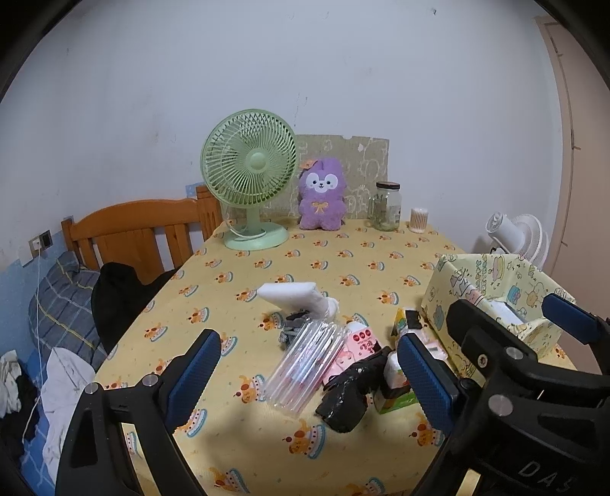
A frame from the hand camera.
- Which of the two, the green desk fan at x=250, y=179 or the white rolled sock at x=297, y=297, is further from the camera?
- The green desk fan
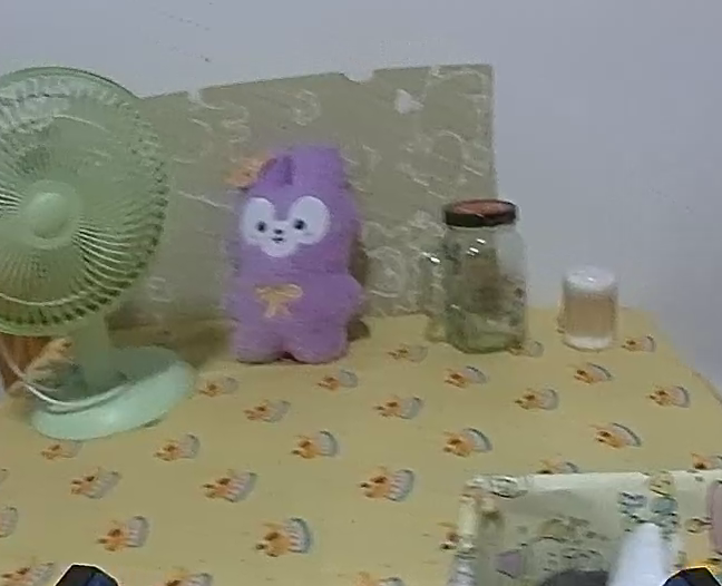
- Which of the two, the point at x=506, y=525 or the point at x=584, y=260, is further from the camera?
- The point at x=584, y=260
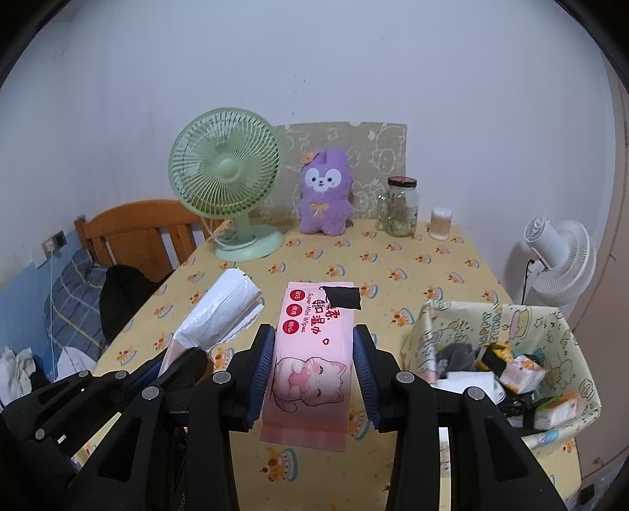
- Which of the two, the pink wet wipes pack at x=311, y=354 or the point at x=191, y=248, is further from the camera?
- The point at x=191, y=248
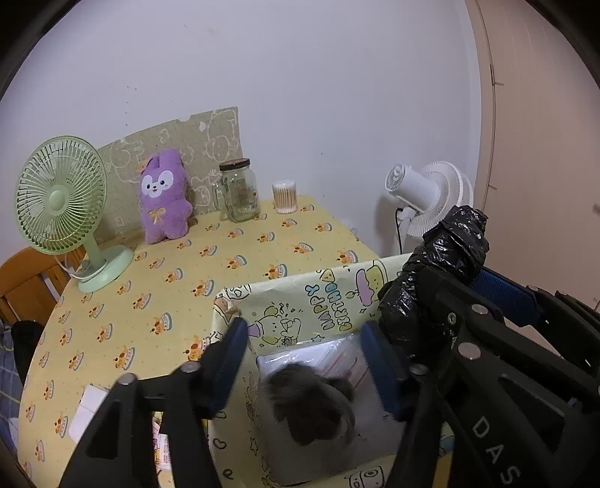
- Which of the two, the table at x=168, y=270 or the storage box at x=300, y=296, is further from the camera?
- The table
